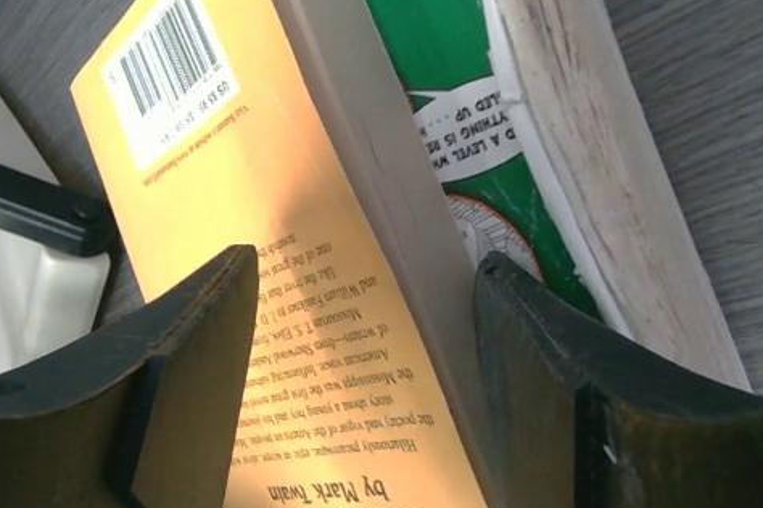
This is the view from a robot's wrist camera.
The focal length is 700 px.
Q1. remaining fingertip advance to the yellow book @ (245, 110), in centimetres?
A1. Still 3.0 centimetres.

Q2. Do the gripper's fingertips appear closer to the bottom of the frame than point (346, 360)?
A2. No.

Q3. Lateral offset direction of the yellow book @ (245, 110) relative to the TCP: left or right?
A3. I'm going with left.

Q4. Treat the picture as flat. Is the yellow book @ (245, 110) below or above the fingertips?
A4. In the picture, the yellow book @ (245, 110) is above the fingertips.

